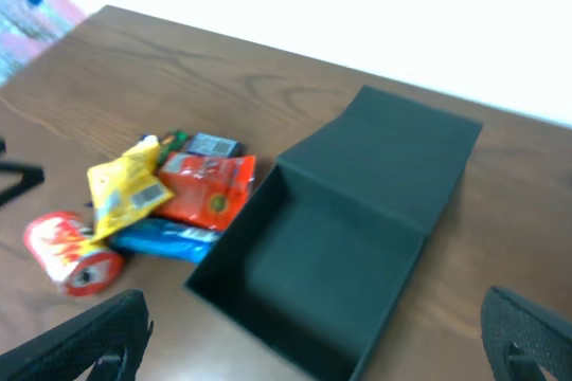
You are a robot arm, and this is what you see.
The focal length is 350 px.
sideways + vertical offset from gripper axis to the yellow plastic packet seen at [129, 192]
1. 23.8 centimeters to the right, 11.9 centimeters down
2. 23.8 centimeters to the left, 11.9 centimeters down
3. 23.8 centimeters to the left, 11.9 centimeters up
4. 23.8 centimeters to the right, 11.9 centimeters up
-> 2. 23.8 centimeters to the left, 11.9 centimeters down
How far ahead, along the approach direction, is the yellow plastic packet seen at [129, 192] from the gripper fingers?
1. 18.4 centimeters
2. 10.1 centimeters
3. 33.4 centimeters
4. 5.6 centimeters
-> 3. 33.4 centimeters
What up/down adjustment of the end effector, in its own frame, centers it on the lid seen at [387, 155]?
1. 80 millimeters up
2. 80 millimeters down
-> 2. 80 millimeters down
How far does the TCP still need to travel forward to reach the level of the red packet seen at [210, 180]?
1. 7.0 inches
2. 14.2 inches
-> 2. 14.2 inches
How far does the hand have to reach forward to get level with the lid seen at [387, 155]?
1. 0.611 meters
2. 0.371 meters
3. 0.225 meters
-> 2. 0.371 meters
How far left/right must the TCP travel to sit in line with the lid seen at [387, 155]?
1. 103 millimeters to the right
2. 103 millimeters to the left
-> 1. 103 millimeters to the right
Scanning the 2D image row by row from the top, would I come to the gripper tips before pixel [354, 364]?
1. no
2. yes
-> 2. yes
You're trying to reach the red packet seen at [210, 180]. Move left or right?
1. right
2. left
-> 2. left
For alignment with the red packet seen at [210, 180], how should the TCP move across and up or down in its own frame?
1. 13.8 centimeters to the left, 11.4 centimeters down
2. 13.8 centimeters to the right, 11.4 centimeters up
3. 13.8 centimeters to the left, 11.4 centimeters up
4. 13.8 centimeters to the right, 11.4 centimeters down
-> 1. 13.8 centimeters to the left, 11.4 centimeters down
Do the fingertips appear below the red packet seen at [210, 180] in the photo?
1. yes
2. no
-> 1. yes
